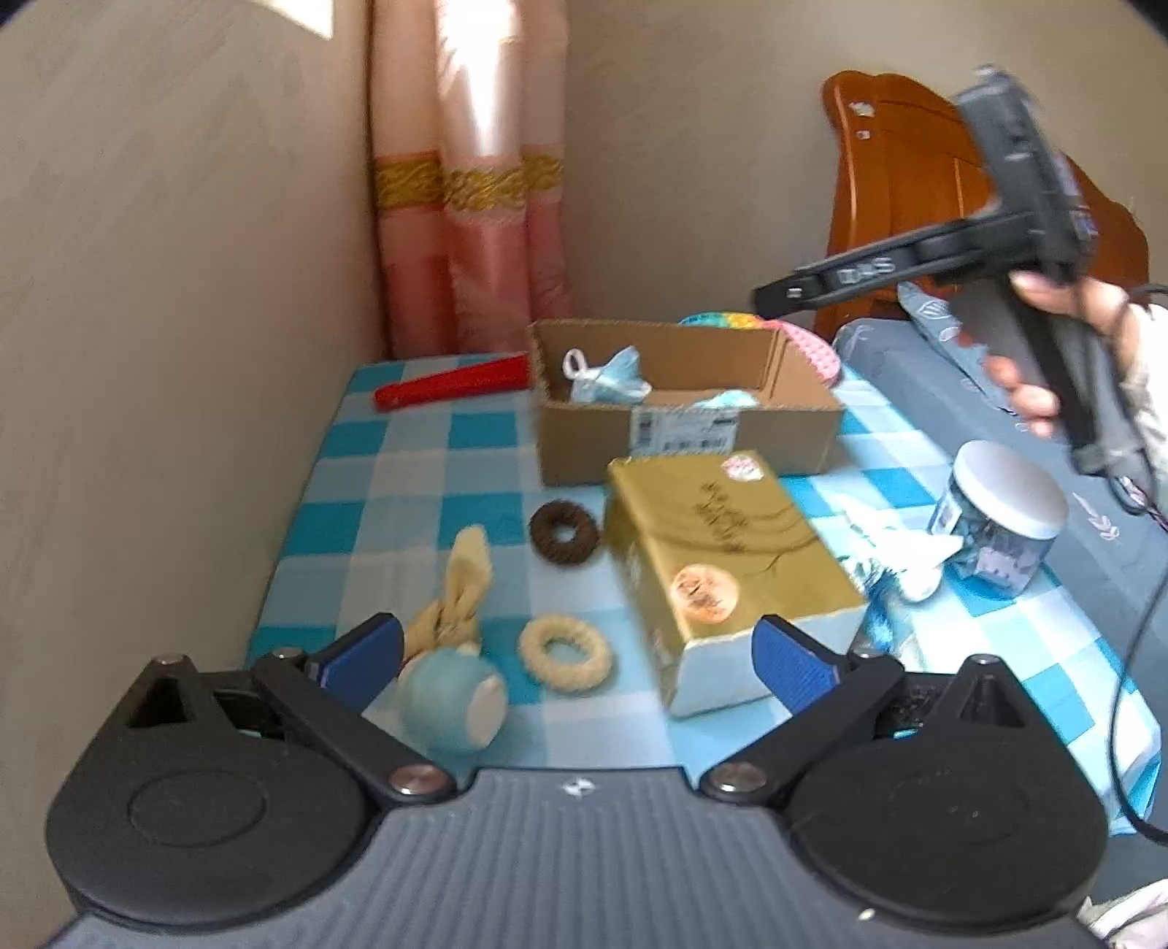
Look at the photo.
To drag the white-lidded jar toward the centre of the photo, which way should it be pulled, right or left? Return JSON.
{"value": "left"}
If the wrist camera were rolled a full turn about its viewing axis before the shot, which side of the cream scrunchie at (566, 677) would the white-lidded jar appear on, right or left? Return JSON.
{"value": "right"}
